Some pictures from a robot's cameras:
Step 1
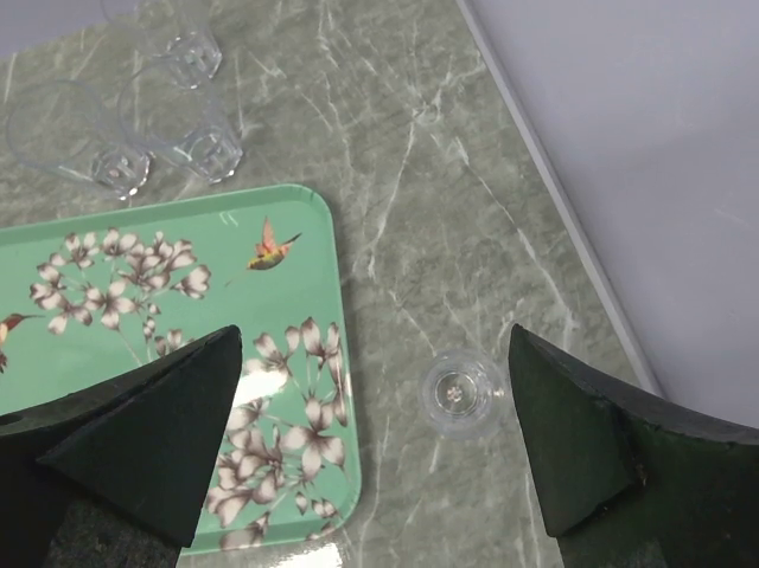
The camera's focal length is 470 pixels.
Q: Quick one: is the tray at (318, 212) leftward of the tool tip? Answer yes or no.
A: Yes
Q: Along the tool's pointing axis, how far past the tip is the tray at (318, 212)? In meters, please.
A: 0.248 metres
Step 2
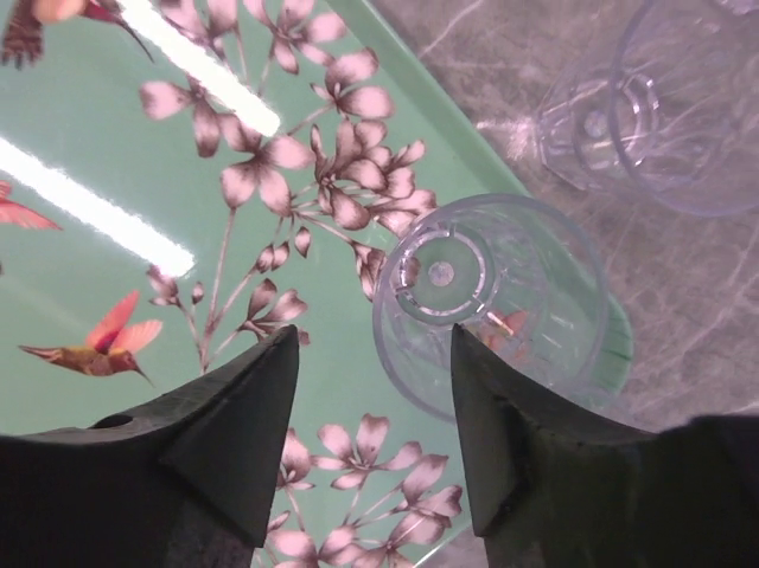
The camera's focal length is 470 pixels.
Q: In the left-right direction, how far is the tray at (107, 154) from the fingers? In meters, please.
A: 0.131 metres to the left
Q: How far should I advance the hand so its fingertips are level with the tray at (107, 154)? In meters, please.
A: 0.108 metres
